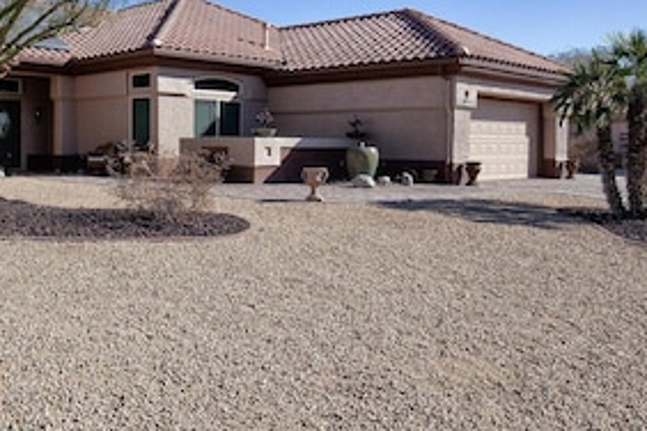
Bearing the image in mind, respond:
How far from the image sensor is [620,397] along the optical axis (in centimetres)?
518

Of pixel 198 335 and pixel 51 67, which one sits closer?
pixel 198 335

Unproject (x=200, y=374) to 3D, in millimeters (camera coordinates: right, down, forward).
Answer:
(-837, 1063, 4994)

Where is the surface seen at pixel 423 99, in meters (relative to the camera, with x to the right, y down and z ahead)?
(2.67, -3.25, 21.09)

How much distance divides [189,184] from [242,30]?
1546cm

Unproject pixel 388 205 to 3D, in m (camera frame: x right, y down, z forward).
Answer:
(1.22, -0.23, 15.07)

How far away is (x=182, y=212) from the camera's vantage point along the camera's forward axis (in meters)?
11.2

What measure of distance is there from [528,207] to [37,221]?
960 centimetres

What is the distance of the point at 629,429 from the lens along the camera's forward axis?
15.3 ft

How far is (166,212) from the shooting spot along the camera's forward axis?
36.4ft

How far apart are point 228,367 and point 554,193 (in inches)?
606

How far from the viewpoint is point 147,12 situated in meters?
24.8

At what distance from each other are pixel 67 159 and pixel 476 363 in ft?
62.9

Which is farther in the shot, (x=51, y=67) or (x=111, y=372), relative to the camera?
(x=51, y=67)

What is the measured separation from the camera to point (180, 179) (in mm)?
10979

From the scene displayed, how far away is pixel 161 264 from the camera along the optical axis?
27.8 feet

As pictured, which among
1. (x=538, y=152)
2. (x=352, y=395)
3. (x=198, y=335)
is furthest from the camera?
(x=538, y=152)

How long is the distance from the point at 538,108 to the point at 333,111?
7.14 metres

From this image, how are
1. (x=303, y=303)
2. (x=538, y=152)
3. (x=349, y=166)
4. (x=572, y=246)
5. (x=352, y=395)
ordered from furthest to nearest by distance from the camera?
(x=538, y=152)
(x=349, y=166)
(x=572, y=246)
(x=303, y=303)
(x=352, y=395)

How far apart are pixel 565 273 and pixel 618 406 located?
4.30m

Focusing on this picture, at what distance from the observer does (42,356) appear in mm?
5096

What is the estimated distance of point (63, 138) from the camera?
22243mm

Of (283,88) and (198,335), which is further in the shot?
(283,88)
